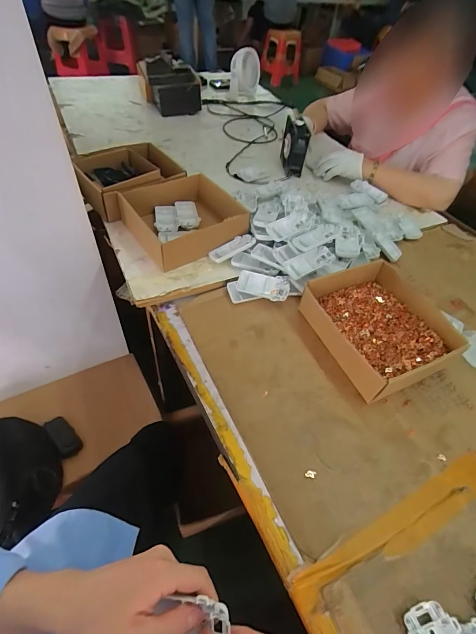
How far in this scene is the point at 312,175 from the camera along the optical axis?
908 millimetres

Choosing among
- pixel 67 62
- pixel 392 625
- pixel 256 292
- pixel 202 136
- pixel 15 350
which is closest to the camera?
pixel 392 625

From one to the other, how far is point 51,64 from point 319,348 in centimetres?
262.3

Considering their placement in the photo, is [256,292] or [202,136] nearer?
[256,292]

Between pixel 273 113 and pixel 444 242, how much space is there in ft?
2.27

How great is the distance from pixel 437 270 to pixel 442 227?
18.1cm

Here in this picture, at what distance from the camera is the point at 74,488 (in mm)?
742

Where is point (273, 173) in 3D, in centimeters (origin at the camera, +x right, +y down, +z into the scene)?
(9.9, -39.7, 91.8)

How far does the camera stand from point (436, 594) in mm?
363

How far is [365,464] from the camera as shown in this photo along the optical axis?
1.474ft

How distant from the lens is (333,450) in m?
0.46

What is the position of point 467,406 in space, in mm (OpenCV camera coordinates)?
(354, 138, 513)

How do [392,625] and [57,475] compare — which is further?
[57,475]

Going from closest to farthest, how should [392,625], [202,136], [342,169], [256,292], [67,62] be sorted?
[392,625], [256,292], [342,169], [202,136], [67,62]

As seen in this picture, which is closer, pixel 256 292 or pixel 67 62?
pixel 256 292

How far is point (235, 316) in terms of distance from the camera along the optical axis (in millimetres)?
602

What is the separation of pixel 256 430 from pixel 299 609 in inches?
7.70

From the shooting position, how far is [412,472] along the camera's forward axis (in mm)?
445

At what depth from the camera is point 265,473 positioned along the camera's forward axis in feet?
1.44

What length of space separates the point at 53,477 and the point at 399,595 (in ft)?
2.37

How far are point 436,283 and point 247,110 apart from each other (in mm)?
913

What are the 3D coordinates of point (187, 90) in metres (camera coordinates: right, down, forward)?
(-0.156, -0.694, 1.018)

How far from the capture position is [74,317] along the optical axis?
0.77 m
